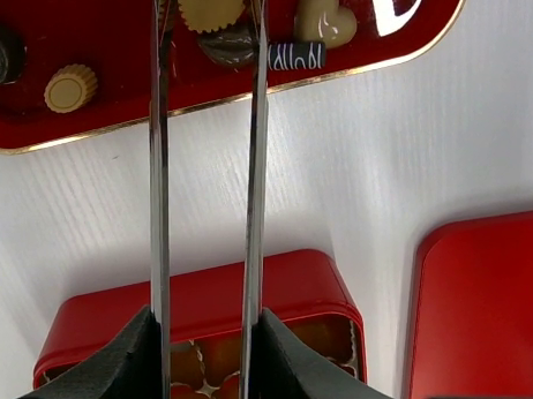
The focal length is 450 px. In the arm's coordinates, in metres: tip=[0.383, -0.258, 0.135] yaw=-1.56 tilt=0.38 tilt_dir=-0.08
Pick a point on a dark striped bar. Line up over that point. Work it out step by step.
Dark striped bar: pixel (295, 57)
Where the gripper would land: (199, 191)
Gap right in the image ≈ 0.043 m
Gap up in the image ≈ 0.071 m
Image right, in the arm's axes = (cos(yaw), sin(yaw)) = (cos(-1.56), sin(-1.56)) = (0.011, -1.000)
Image up, in the arm's axes = (-sin(yaw), cos(yaw)) = (1.000, 0.011)
Move = gap right × image right + gap up × image up = 0.043 × (0.011, -1.000) + 0.071 × (1.000, 0.011) = (0.071, -0.042) m
New position = tip + move = (0.383, -0.258) + (0.071, -0.042) = (0.454, -0.300) m
Length of the move = √(0.071² + (-0.042)²) = 0.082 m
Lined up already (within 0.02 m)? 0.082 ≥ 0.02, so no
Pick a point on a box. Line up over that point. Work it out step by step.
Box: pixel (191, 299)
Where the gripper would land: (199, 191)
Gap right in the image ≈ -0.007 m
Gap up in the image ≈ -0.054 m
Image right, in the arm's axes = (cos(yaw), sin(yaw)) = (cos(-1.56), sin(-1.56)) = (0.011, -1.000)
Image up, in the arm's axes = (-sin(yaw), cos(yaw)) = (1.000, 0.011)
Move = gap right × image right + gap up × image up = -0.007 × (0.011, -1.000) + (-0.054) × (1.000, 0.011) = (-0.054, 0.006) m
New position = tip + move = (0.383, -0.258) + (-0.054, 0.006) = (0.329, -0.252) m
Length of the move = √((-0.054)² + 0.006²) = 0.054 m
Lined up already (within 0.02 m)? 0.054 ≥ 0.02, so no
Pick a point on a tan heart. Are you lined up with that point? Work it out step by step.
Tan heart: pixel (324, 16)
Where the gripper would land: (199, 191)
Gap right in the image ≈ 0.055 m
Gap up in the image ≈ 0.087 m
Image right, in the arm's axes = (cos(yaw), sin(yaw)) = (cos(-1.56), sin(-1.56)) = (0.011, -1.000)
Image up, in the arm's axes = (-sin(yaw), cos(yaw)) = (1.000, 0.011)
Move = gap right × image right + gap up × image up = 0.055 × (0.011, -1.000) + 0.087 × (1.000, 0.011) = (0.088, -0.054) m
New position = tip + move = (0.383, -0.258) + (0.088, -0.054) = (0.471, -0.312) m
Length of the move = √(0.088² + (-0.054)²) = 0.103 m
Lined up (within 0.02 m)? 0.103 ≥ 0.02, so no
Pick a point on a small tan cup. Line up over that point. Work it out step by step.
Small tan cup: pixel (70, 88)
Where the gripper would land: (199, 191)
Gap right in the image ≈ -0.058 m
Gap up in the image ≈ 0.058 m
Image right, in the arm's axes = (cos(yaw), sin(yaw)) = (cos(-1.56), sin(-1.56)) = (0.011, -1.000)
Image up, in the arm's axes = (-sin(yaw), cos(yaw)) = (1.000, 0.011)
Move = gap right × image right + gap up × image up = -0.058 × (0.011, -1.000) + 0.058 × (1.000, 0.011) = (0.057, 0.059) m
New position = tip + move = (0.383, -0.258) + (0.057, 0.059) = (0.440, -0.199) m
Length of the move = √(0.057² + 0.059²) = 0.082 m
Lined up already (within 0.02 m)? 0.082 ≥ 0.02, so no
